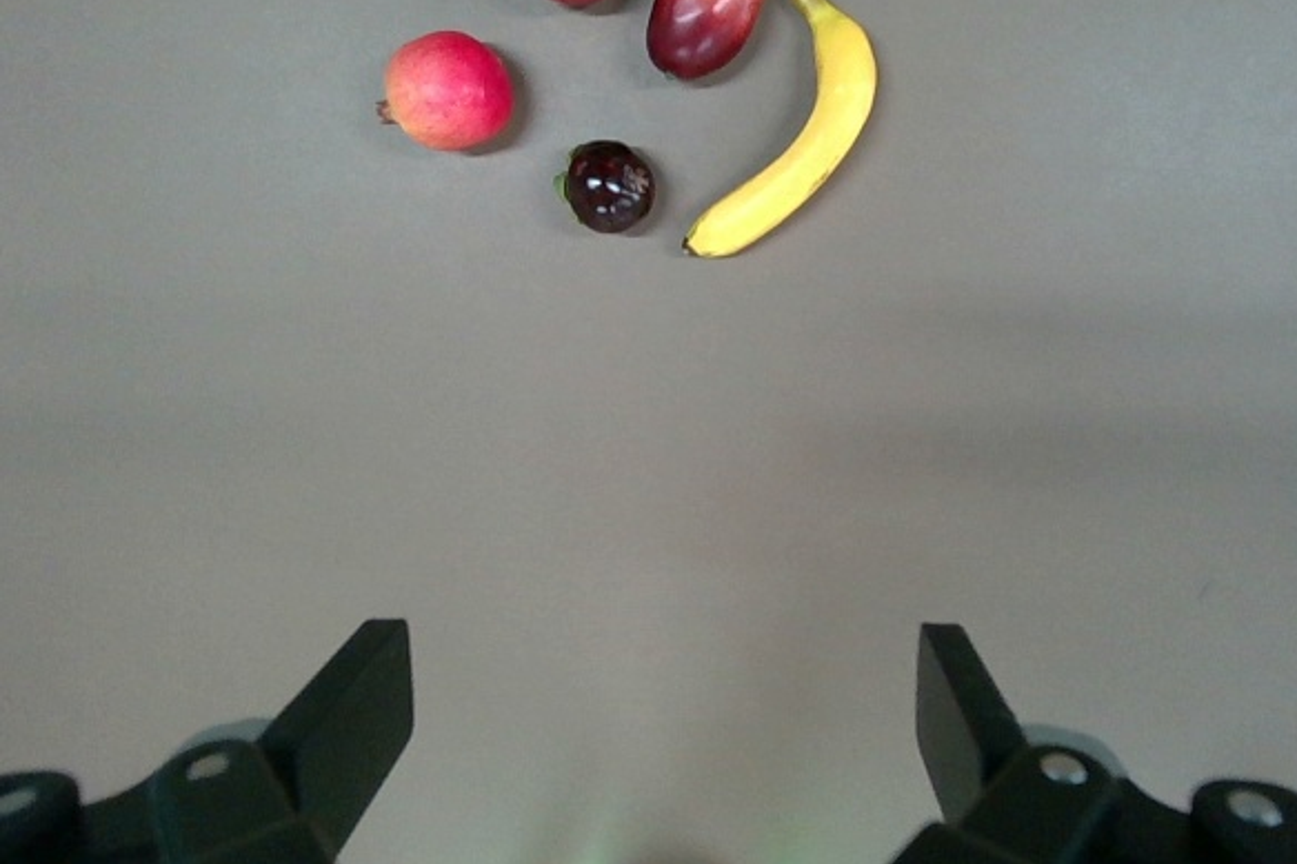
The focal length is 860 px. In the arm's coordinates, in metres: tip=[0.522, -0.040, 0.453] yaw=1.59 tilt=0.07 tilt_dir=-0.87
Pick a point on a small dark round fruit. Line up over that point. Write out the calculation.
Small dark round fruit: at (609, 187)
Where the gripper would land: (738, 345)
Error right in the image ≈ -0.080 m
Error up in the image ≈ 0.111 m
Image right, in the arm's axes = (cos(yaw), sin(yaw)) = (cos(1.59), sin(1.59)) = (-0.019, 1.000)
Image up, in the arm's axes = (-sin(yaw), cos(yaw)) = (-1.000, -0.019)
Move = error right × image right + error up × image up = -0.080 × (-0.019, 1.000) + 0.111 × (-1.000, -0.019) = (-0.109, -0.082) m
Goal = tip + move = (0.522, -0.040) + (-0.109, -0.082) = (0.413, -0.122) m
Length of the move = √((-0.109)² + (-0.082)²) = 0.136 m
Lined up to begin with (within 0.02 m)? 0.136 ≥ 0.02, so no
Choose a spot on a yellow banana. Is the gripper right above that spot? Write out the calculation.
Yellow banana: at (747, 212)
Where the gripper would land: (738, 345)
Error right in the image ≈ 0.008 m
Error up in the image ≈ 0.093 m
Image right, in the arm's axes = (cos(yaw), sin(yaw)) = (cos(1.59), sin(1.59)) = (-0.019, 1.000)
Image up, in the arm's axes = (-sin(yaw), cos(yaw)) = (-1.000, -0.019)
Move = error right × image right + error up × image up = 0.008 × (-0.019, 1.000) + 0.093 × (-1.000, -0.019) = (-0.093, 0.006) m
Goal = tip + move = (0.522, -0.040) + (-0.093, 0.006) = (0.429, -0.034) m
Length of the move = √((-0.093)² + 0.006²) = 0.093 m
Lined up (within 0.02 m)? 0.093 ≥ 0.02, so no
